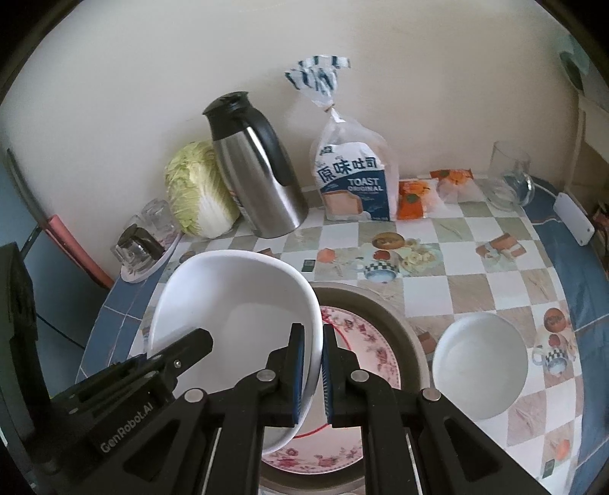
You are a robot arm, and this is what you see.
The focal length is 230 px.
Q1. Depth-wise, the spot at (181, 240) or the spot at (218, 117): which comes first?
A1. The spot at (218, 117).

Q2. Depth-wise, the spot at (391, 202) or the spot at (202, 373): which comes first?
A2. The spot at (202, 373).

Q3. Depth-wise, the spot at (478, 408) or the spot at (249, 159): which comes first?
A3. The spot at (478, 408).

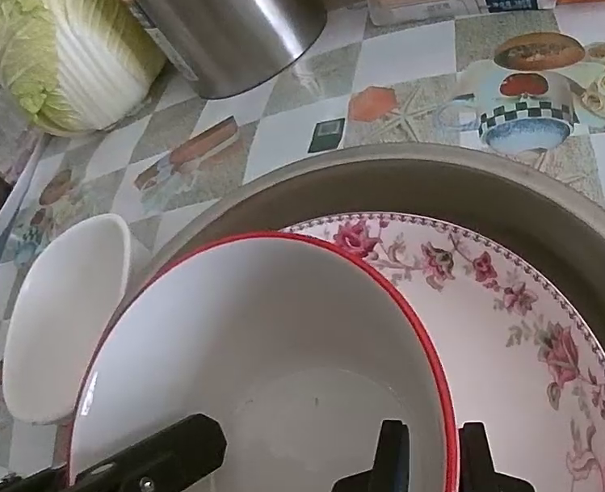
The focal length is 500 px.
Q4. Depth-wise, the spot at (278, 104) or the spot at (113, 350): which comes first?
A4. The spot at (113, 350).

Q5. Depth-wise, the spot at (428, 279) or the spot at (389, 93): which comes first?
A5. The spot at (428, 279).

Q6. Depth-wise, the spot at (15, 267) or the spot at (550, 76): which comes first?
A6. The spot at (550, 76).

